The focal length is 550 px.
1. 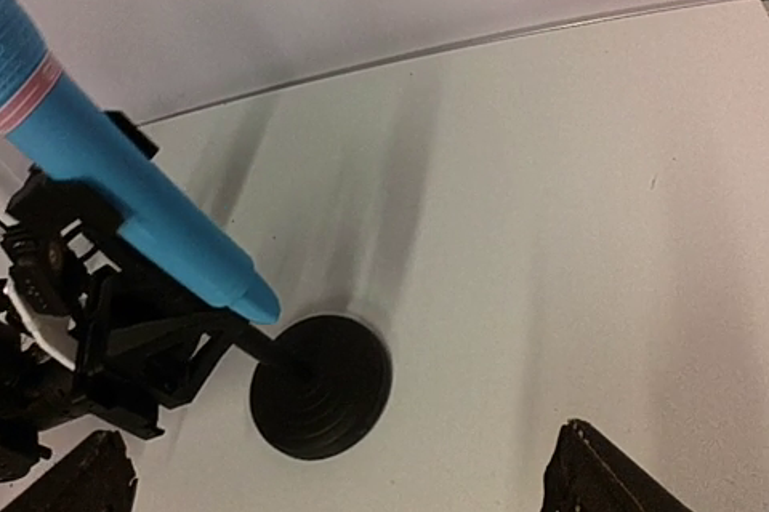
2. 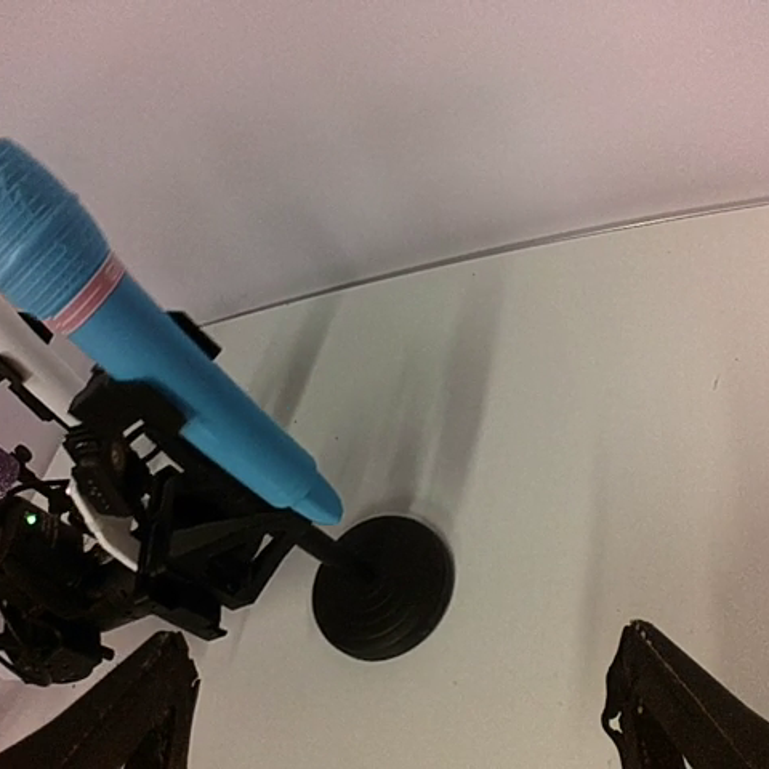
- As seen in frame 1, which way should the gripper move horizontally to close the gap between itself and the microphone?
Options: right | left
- left
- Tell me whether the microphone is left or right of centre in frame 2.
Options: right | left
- left
